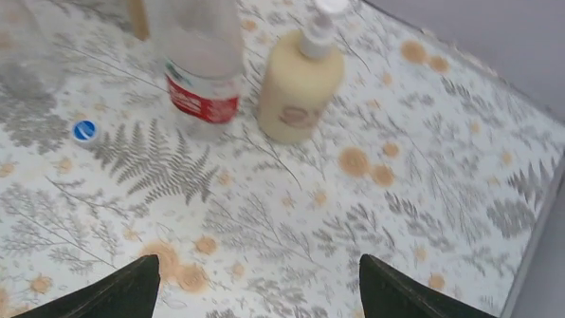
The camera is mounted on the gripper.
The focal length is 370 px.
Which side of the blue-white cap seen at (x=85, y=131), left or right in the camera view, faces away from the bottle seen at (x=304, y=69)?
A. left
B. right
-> A
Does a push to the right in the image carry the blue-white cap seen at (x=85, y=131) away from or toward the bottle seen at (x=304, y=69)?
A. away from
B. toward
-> B
